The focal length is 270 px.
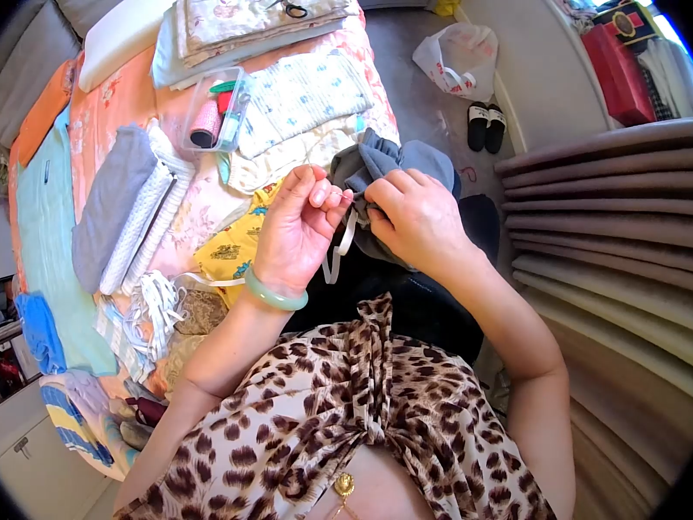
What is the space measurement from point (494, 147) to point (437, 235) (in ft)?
3.413

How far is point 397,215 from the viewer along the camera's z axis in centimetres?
25.1

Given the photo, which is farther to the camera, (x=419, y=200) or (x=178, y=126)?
(x=178, y=126)

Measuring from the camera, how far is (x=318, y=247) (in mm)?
282

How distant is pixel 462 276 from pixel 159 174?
19.60 inches

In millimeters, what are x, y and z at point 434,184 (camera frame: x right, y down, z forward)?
(95, -80, 266)

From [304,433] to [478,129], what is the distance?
3.977 feet

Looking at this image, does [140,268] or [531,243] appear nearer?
[140,268]

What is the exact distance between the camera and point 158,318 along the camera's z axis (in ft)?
1.393

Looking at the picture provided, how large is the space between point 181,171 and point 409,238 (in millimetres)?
434

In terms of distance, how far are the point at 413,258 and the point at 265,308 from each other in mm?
164

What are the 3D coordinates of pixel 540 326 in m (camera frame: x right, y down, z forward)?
(0.233, 0.080, 0.249)

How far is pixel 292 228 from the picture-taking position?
25.2 centimetres

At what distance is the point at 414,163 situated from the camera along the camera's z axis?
43.8 centimetres

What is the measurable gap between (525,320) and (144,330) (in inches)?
29.07

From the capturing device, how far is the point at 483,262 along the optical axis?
261mm

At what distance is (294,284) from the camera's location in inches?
10.62

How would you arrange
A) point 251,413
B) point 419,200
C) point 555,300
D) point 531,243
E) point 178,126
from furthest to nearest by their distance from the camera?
point 531,243
point 555,300
point 178,126
point 419,200
point 251,413

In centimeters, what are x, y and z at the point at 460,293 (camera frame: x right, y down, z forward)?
(12.3, 3.6, 26.6)

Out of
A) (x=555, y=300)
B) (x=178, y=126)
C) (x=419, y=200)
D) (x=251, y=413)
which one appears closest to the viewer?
(x=251, y=413)

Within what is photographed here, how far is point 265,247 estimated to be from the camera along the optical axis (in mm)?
254

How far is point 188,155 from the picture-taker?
44.9 centimetres

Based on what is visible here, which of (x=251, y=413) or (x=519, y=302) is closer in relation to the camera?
(x=251, y=413)
